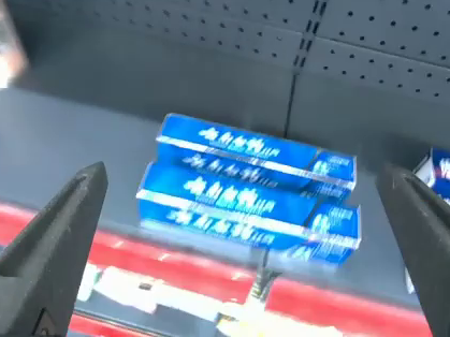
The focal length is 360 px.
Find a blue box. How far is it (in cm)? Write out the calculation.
Position in the image: (260, 159)
Edges: (158, 135), (355, 181)
Apparent span = √((355 - 158)² + (181 - 135)²) = 202 px
Physical span ≈ 17.7 cm
Distance = focal length × physical span / apparent span = 360 × 17.7 / 202 = 31.5 cm
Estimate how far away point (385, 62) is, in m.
0.432
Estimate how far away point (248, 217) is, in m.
0.279
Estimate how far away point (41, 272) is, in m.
0.085
